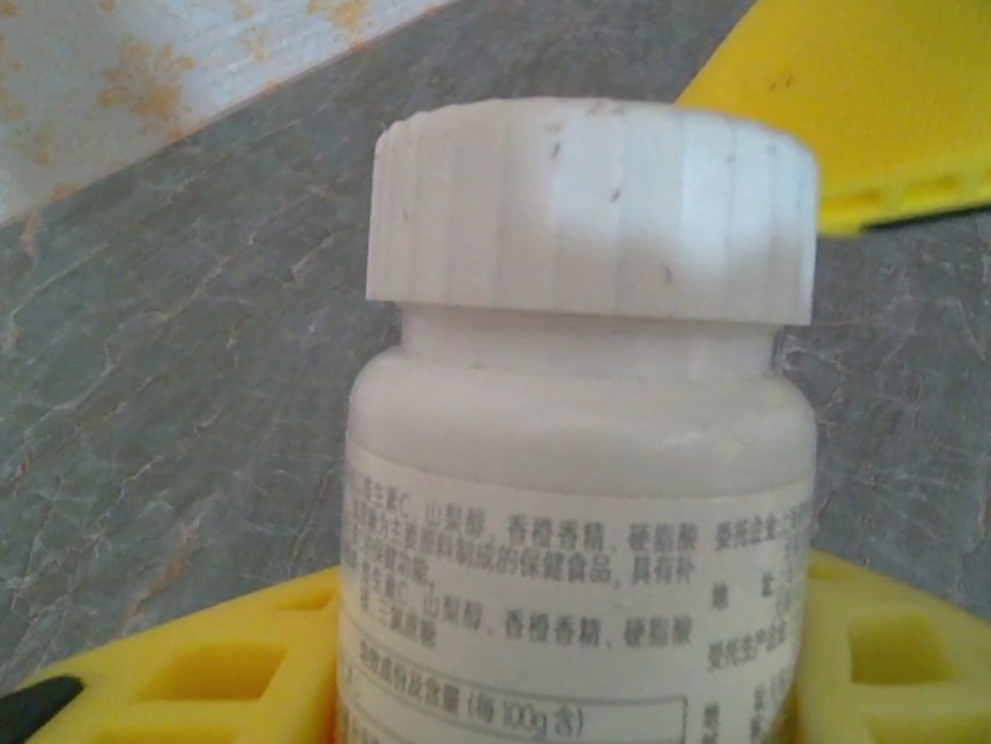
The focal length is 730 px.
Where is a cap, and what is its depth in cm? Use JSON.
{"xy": [530, 205], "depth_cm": 6.0}
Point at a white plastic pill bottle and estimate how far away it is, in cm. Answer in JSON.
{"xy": [575, 521], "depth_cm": 5.7}
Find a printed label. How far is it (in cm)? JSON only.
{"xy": [521, 624], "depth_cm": 5.8}
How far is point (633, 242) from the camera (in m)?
0.059
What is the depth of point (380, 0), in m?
0.525
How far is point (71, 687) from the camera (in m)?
0.063
